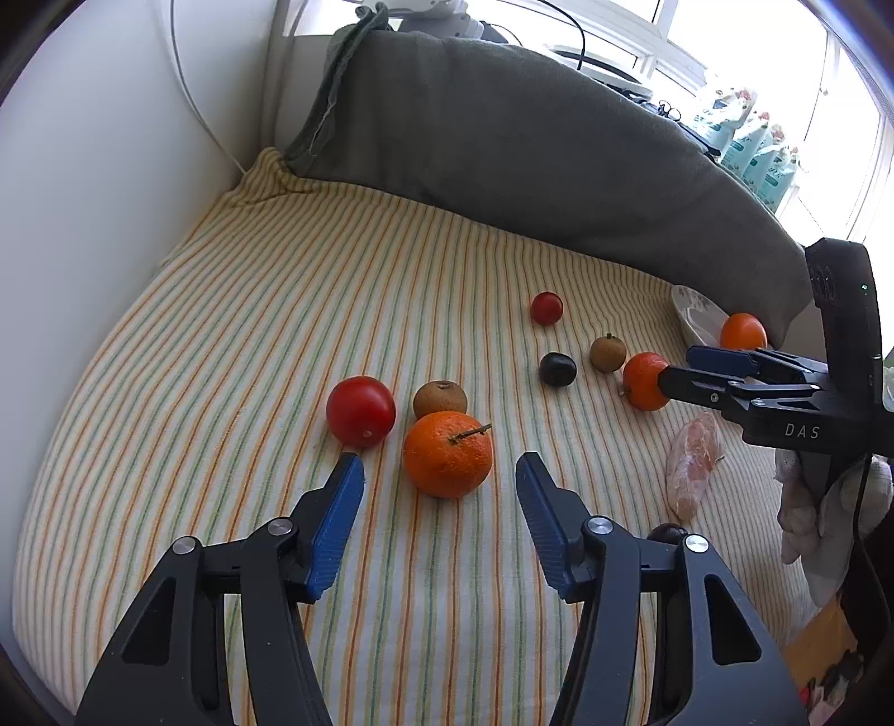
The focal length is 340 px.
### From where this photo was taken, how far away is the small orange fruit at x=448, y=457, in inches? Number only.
5.0

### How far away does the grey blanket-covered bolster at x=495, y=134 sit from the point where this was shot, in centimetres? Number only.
26.4

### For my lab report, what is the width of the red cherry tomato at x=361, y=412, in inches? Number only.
1.2

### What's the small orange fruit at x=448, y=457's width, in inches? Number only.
1.4

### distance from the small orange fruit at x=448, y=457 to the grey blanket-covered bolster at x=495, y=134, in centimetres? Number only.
29.2

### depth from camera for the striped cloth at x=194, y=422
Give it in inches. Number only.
5.2

